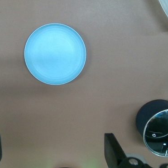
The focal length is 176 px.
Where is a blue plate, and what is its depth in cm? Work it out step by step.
Location: (55, 53)
Endpoints: (24, 54), (86, 54)
Apparent size = 86 − 24 = 62 px
Actual size ≈ 20.4 cm
Depth = focal length × actual size / apparent size = 176 × 20.4 / 62 = 57.9 cm
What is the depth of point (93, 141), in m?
0.65
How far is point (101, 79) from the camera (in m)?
0.60
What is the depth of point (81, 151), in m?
0.67
